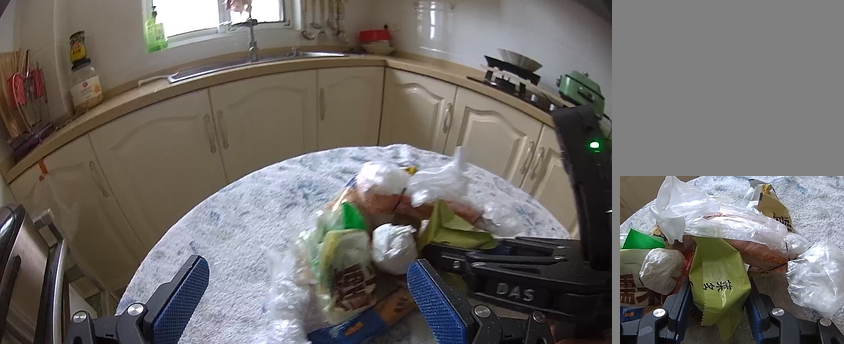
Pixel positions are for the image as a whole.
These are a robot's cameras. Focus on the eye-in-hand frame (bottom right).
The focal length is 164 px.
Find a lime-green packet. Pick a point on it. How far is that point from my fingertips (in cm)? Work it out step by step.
Where the fingertips would meet: pixel (717, 284), depth ≈ 12.9 cm
Lime-green packet: pixel (719, 280), depth ≈ 9.1 cm
Ahead = object depth − fingertip depth = 9.1 − 12.9 = -3.8 cm
Right of the fingertips ≈ 0.1 cm
Down from the fingertips ≈ -1.3 cm
Distance = √(ahead² + right² + down²) = √((-3.8)² + 0.1² + (-1.3)²) = 4.0 cm
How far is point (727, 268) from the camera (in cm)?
9.5
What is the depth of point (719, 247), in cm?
9.9
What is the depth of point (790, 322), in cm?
6.6
